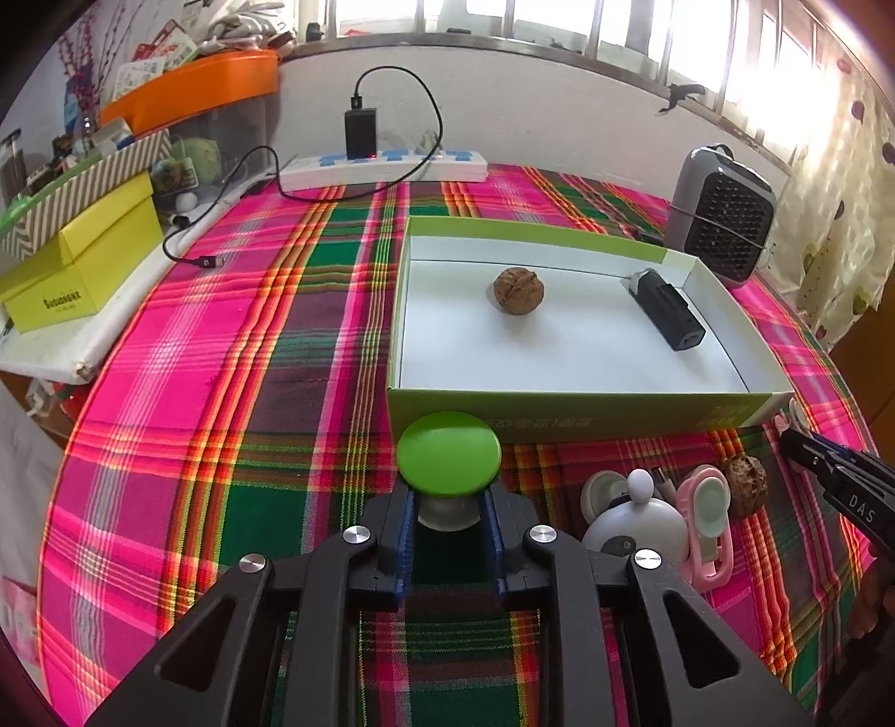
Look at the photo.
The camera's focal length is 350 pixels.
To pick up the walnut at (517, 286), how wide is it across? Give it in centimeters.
2.9 centimeters

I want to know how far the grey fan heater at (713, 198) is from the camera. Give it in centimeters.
20.7 centimeters

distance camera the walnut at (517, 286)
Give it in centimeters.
18.2 centimeters

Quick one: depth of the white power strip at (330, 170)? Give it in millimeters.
332 millimeters

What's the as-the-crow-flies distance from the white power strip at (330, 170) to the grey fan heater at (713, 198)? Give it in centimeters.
40.4 centimeters

